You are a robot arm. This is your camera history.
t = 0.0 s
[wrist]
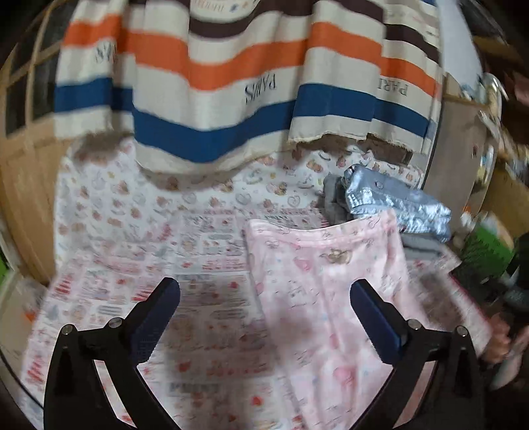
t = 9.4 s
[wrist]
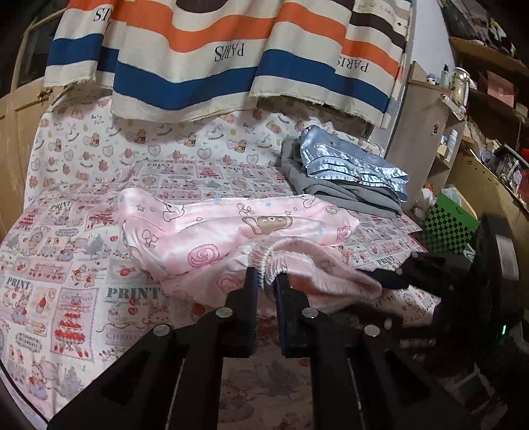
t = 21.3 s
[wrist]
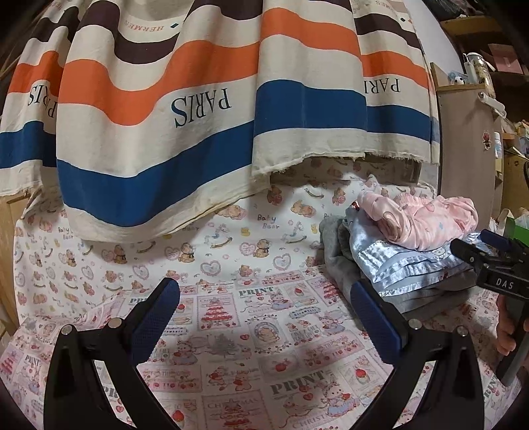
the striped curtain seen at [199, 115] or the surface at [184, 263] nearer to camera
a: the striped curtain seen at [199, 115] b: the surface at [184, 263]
a
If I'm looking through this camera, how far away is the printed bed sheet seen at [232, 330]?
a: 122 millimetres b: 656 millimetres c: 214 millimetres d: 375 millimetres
c
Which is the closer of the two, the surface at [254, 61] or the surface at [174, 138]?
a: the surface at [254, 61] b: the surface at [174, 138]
b
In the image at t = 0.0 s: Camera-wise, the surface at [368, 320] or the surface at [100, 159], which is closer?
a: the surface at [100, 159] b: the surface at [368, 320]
b
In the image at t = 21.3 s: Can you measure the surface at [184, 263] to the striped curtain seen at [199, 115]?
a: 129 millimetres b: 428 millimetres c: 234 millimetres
c
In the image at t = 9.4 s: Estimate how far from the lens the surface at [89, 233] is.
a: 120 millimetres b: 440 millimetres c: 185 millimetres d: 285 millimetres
c
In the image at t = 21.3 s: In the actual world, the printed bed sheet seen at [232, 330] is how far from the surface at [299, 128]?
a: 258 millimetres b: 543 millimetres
a
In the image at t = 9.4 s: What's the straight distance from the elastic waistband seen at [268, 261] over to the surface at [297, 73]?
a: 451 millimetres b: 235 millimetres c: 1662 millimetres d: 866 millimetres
a
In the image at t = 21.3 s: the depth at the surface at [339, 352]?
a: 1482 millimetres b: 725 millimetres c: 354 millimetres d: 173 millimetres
d
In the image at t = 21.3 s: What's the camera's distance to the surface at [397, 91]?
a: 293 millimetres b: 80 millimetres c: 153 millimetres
a
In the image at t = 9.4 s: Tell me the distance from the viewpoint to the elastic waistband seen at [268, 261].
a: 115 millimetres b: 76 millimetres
a
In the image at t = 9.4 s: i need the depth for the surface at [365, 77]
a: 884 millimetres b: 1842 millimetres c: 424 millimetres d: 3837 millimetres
c
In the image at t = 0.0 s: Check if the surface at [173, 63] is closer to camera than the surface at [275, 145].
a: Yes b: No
a
